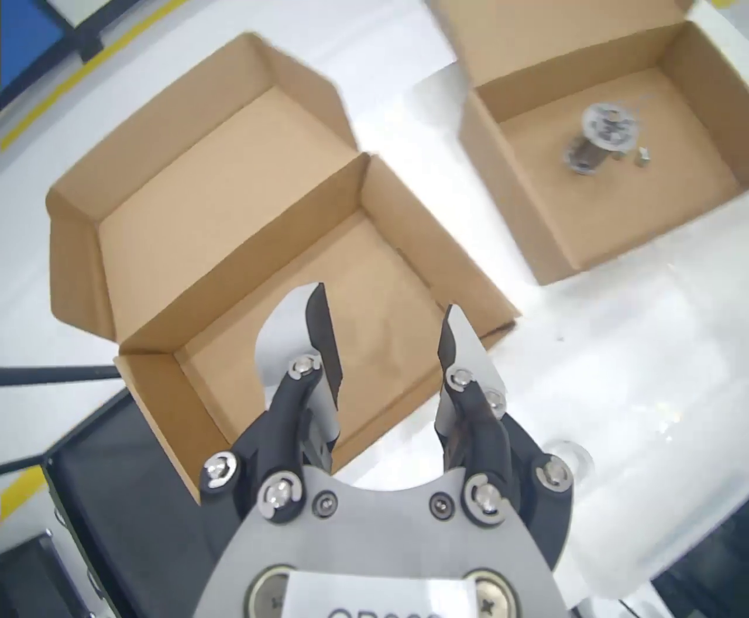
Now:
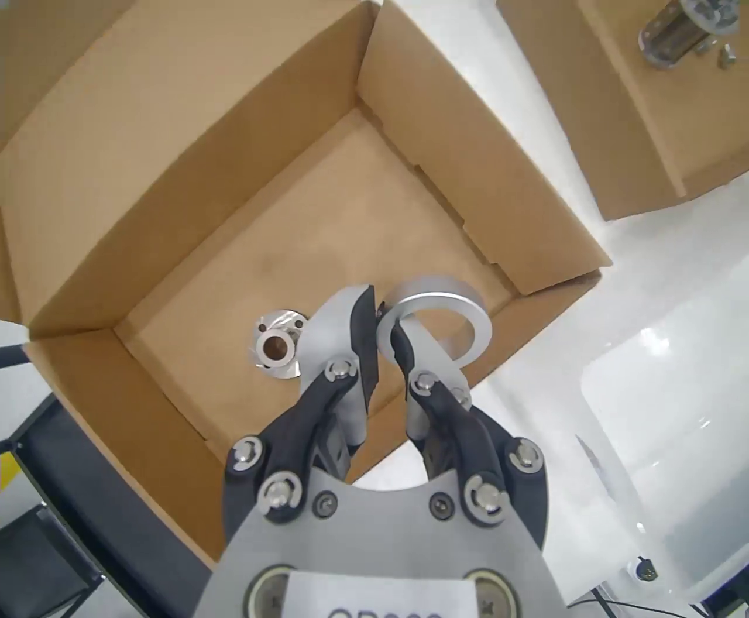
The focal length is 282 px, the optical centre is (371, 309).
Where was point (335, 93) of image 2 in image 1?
[343, 202]
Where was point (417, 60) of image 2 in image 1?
[394, 186]
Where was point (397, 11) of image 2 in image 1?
[382, 159]
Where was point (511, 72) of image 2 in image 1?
[466, 185]
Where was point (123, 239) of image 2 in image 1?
[199, 290]
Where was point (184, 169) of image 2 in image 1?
[244, 249]
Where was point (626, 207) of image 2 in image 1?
[551, 277]
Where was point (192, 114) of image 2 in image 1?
[253, 217]
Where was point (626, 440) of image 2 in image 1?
[577, 467]
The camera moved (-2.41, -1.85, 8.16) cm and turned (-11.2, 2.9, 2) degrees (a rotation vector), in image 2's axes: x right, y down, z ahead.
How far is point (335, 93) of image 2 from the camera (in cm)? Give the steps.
In image 1: (343, 202)
Lens distortion: too large to triangulate
Estimated depth ≈ 19.6 cm
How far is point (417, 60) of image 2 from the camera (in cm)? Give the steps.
In image 1: (394, 186)
Lens distortion: too large to triangulate
Estimated depth ≈ 16.9 cm
